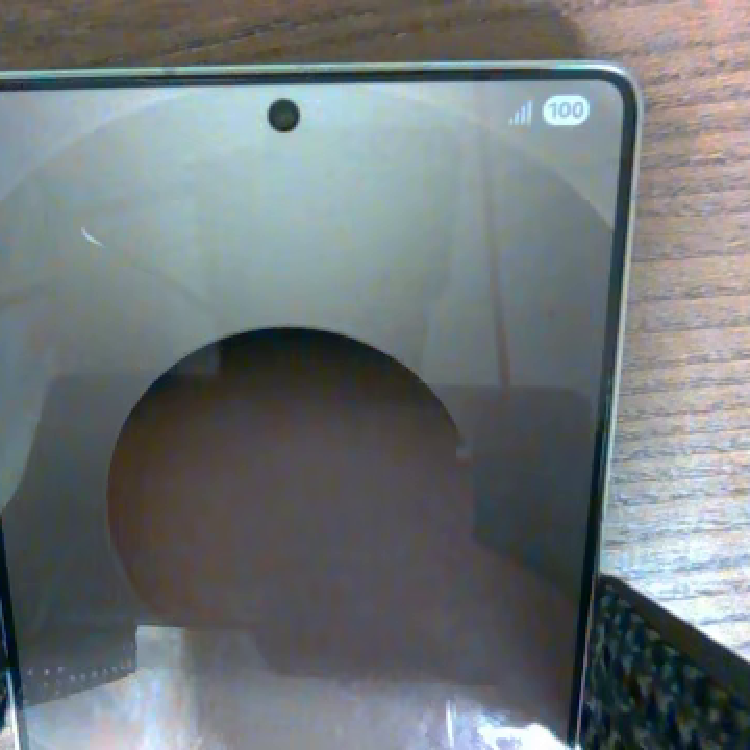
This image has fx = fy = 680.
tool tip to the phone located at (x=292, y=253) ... 51 mm
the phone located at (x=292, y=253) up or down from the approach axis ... up
